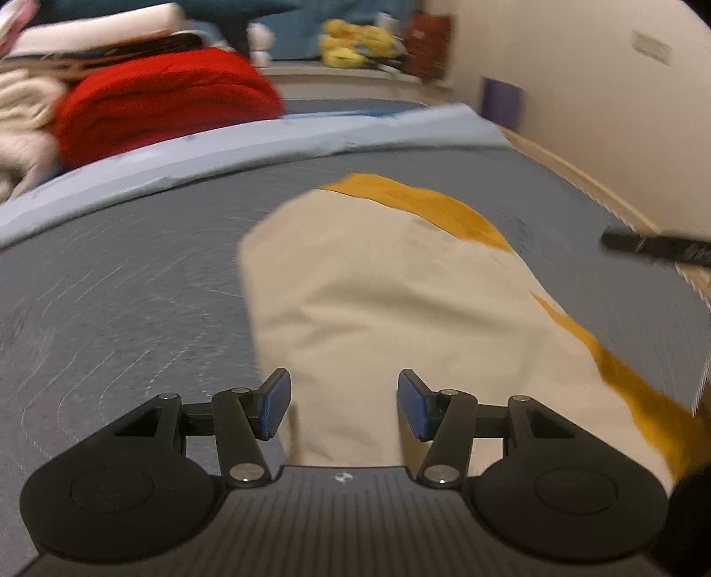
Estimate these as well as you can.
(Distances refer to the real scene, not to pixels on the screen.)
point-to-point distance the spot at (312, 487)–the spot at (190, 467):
2.6 centimetres
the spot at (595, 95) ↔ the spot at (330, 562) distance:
160.4 centimetres
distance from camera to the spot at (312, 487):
5.7 centimetres
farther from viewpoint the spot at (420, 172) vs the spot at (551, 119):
the spot at (551, 119)
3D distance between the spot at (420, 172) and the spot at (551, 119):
107.3 centimetres
